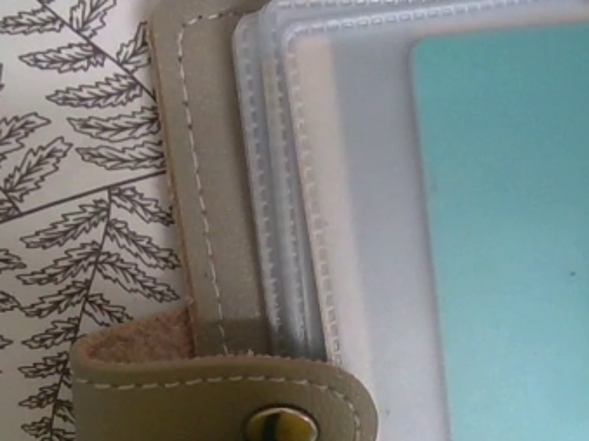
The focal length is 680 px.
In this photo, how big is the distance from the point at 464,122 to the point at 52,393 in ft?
0.218

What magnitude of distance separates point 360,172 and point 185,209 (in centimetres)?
2.4

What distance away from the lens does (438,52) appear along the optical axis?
0.093m

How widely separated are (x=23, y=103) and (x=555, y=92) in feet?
0.240

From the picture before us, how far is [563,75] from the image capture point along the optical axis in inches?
3.90

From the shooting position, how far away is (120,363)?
0.082 meters

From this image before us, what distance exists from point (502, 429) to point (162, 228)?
5.6 centimetres

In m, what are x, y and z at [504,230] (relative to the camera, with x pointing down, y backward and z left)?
(0.001, -0.097, -0.029)

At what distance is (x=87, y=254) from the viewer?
89mm

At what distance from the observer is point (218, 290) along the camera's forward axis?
0.091 meters

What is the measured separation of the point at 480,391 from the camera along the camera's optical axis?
0.097 metres

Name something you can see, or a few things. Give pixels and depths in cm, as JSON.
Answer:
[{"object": "teal credit card", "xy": [536, 287], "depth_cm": 9.9}]

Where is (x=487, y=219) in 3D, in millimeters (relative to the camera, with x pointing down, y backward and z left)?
(0, -96, -27)

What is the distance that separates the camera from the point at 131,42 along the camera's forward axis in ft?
0.296

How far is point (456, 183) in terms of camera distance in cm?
9.4
